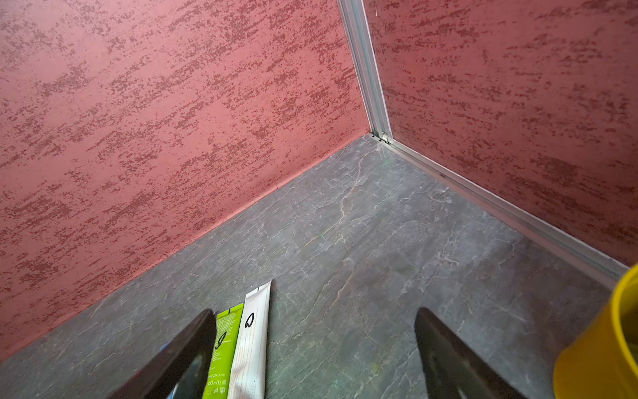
Input: How far must I translate sideways so my jaws align with the toothpaste tube @ (249,363)?
Output: Left 7.4 cm
Input: In the hand cam, gripper up or down to aim squarely at the toothpaste tube @ (249,363)?
Output: Down
Input: How far in front of the end effector tip, along its axis, is the toothpaste tube @ (249,363)?
Output: Around 8.0 cm
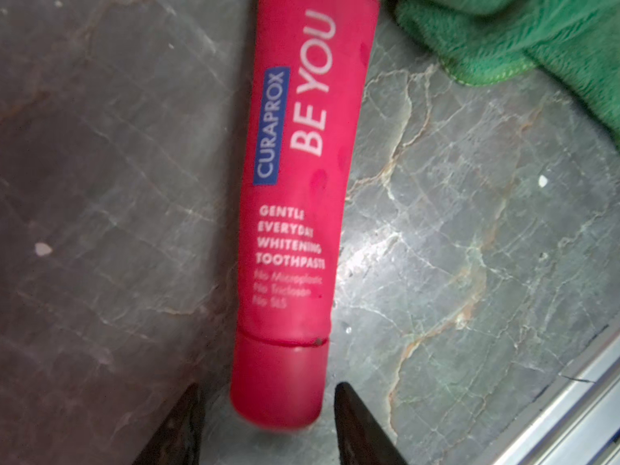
Input: How far must I translate sideways so my jaws align with the green cloth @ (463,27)?
Output: Right 6.7 cm
Input: In the hand cam, gripper up or down to aim squarely at the green cloth?
Output: Up
Input: How far in front of the end effector tip, along its axis, is the green cloth?
Output: Around 5.3 cm
